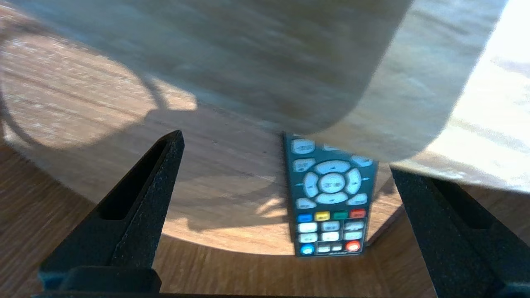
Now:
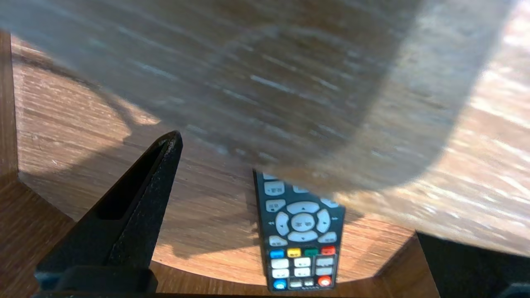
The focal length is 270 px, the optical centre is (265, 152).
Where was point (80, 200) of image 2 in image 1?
[67, 165]
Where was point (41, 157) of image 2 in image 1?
[25, 120]
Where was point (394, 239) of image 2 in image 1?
[383, 209]
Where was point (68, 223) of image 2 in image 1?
[59, 186]
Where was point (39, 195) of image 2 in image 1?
[27, 159]
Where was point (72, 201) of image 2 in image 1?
[59, 166]
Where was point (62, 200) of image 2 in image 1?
[50, 164]
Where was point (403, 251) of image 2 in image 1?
[391, 221]
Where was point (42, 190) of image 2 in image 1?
[30, 154]
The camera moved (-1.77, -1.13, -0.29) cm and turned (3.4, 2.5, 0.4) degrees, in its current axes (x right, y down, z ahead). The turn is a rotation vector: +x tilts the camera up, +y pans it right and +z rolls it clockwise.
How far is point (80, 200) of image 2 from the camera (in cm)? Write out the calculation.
In image 1: (67, 165)
Lens distortion: small
With the camera's turn undone = (67, 165) rotated by (-3.4, -2.5, -0.4) degrees = (47, 183)
Parallax in x = 47 - 80 = -33 px
Pixels from centre = 47 - 265 = -218 px
Depth = (focal length * move right - pixels from centre * move ahead) / parallax = (270 * (-1.77) - (-218) * (-0.29)) / (-33) = (-477.9 - 63.22) / (-33) = -541.12 / (-33) = 16.4 cm
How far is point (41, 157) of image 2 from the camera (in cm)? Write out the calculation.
In image 1: (25, 120)
Lens distortion: small
With the camera's turn undone = (25, 120) rotated by (-3.4, -2.5, -0.4) degrees = (4, 137)
Parallax in x = 4 - 41 = -37 px
Pixels from centre = 4 - 265 = -261 px
Depth = (focal length * move right - pixels from centre * move ahead) / parallax = (270 * (-1.77) - (-261) * (-0.29)) / (-37) = (-477.9 - 75.69) / (-37) = -553.59 / (-37) = 15.0 cm
